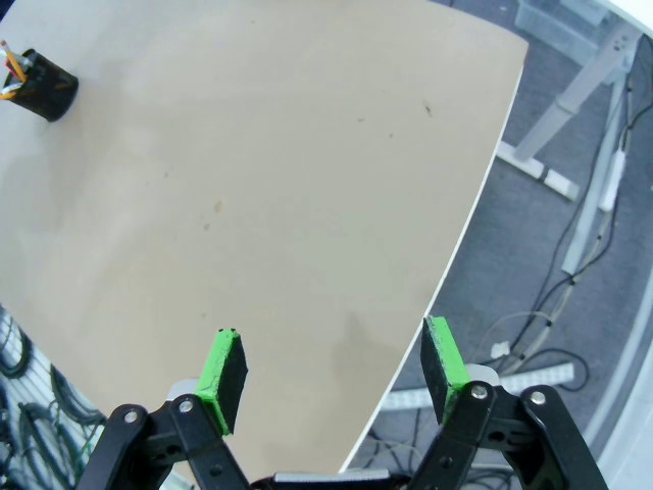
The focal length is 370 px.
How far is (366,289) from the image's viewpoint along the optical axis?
32.6 centimetres

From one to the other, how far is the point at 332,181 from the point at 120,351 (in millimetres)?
298

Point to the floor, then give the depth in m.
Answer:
(571, 205), 1.152 m

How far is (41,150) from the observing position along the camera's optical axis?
425 mm

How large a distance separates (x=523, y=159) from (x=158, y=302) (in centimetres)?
127.8

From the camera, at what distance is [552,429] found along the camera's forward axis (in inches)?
2.99

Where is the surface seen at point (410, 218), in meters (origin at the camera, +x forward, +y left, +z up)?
(0.325, -0.075, 0.030)

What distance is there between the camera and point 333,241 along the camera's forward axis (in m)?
0.335

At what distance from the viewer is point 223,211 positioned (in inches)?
14.04

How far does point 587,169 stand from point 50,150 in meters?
1.592

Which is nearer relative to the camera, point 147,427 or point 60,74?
point 147,427

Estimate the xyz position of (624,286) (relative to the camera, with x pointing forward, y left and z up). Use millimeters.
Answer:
(1079, -1132, -129)

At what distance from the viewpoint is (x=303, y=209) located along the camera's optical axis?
1.125 ft

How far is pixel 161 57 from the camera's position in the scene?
0.397 metres

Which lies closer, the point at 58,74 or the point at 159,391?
the point at 159,391

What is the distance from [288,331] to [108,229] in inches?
9.69

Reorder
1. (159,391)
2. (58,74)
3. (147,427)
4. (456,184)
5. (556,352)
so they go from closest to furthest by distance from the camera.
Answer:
(147,427), (456,184), (159,391), (58,74), (556,352)

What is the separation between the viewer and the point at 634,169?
1.109m
